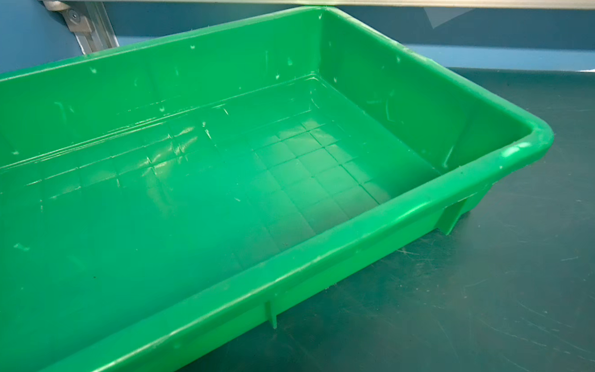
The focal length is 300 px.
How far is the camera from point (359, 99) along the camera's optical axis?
0.290 meters

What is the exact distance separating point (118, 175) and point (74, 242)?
0.059 m

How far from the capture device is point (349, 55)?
28.6 centimetres

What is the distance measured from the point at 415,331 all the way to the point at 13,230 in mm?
266

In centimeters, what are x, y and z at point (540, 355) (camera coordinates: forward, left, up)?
(15.2, -12.4, -8.1)

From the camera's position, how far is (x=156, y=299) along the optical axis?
0.544 ft

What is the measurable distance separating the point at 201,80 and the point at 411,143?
193 mm

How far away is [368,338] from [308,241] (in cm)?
7.2

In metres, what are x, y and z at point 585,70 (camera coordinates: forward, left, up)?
(0.370, -0.329, 0.122)

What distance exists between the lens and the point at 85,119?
0.818ft

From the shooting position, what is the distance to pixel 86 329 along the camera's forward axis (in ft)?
0.505

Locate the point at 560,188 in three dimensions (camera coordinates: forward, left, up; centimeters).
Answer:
(22.9, -19.2, -0.3)

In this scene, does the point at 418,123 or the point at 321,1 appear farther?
the point at 321,1

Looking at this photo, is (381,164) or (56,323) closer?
(56,323)

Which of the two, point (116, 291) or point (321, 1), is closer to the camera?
point (116, 291)

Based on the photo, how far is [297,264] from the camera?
0.368ft

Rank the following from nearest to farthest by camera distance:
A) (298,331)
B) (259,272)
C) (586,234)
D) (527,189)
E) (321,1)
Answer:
(259,272)
(298,331)
(586,234)
(527,189)
(321,1)

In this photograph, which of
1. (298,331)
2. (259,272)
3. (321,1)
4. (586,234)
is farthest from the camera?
(321,1)

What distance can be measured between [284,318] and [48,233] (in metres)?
0.171

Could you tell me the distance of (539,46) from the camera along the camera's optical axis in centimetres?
36.1

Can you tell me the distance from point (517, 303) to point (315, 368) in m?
0.120

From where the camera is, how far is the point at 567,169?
0.243 metres

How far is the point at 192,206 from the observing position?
0.213 metres
